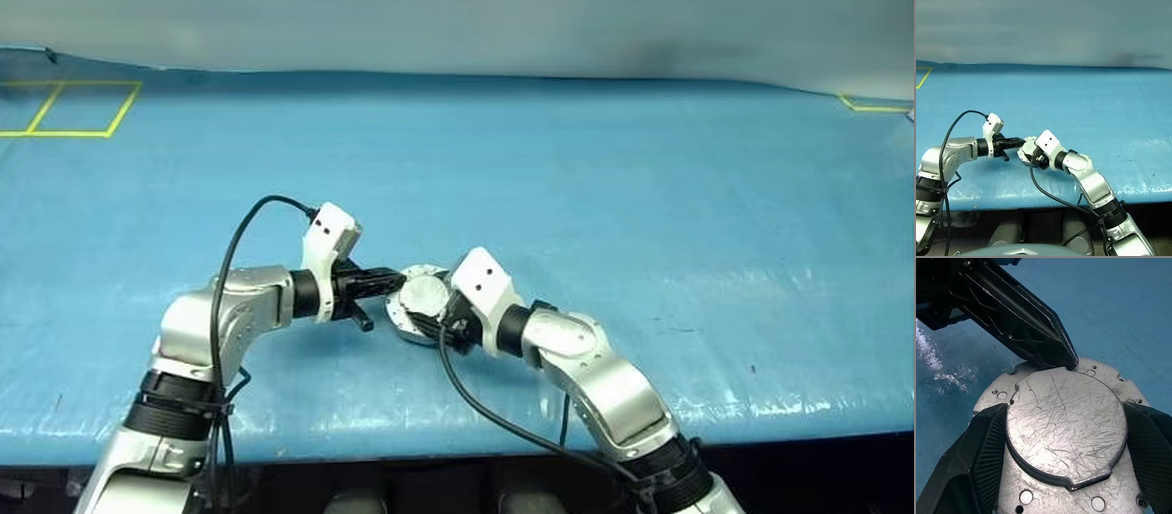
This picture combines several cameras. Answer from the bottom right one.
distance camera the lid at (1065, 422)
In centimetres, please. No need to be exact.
9
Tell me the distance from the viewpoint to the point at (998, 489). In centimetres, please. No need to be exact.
8
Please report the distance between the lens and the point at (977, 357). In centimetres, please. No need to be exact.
18
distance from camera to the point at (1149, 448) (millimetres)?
76
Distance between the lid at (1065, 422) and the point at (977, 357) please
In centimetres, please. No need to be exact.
12
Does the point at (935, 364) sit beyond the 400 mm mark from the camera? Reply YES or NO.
NO
